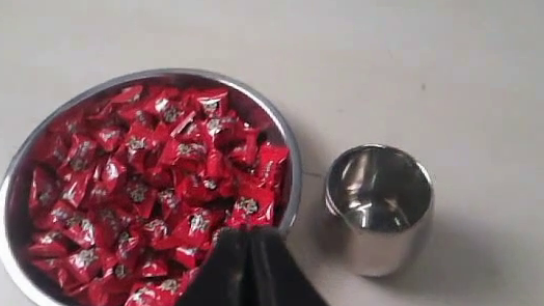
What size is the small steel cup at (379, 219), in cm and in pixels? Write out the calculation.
Actual size ~ 8.9 cm
Edges: (379, 145), (379, 276)
Size in the image = 276 - 145 = 131 px
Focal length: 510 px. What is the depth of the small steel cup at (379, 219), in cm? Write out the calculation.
Distance = focal length * actual size / size in the image = 510 * 8.9 / 131 = 34.6 cm
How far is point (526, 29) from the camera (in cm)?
51.0
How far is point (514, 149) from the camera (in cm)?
42.3
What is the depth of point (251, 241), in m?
0.107
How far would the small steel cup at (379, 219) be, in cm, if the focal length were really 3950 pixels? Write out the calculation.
Distance = focal length * actual size / size in the image = 3950 * 8.9 / 131 = 268.4 cm
